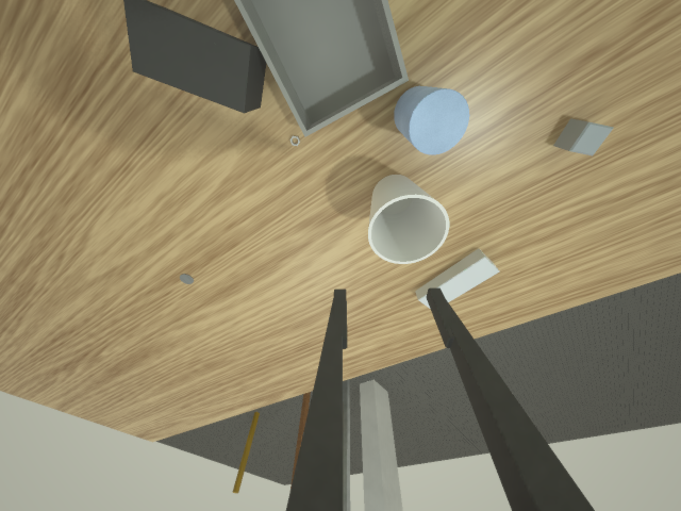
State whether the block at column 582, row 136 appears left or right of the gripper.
right
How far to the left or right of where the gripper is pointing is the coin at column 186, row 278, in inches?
left 10.8
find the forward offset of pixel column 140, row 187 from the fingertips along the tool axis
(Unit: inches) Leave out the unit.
8.3
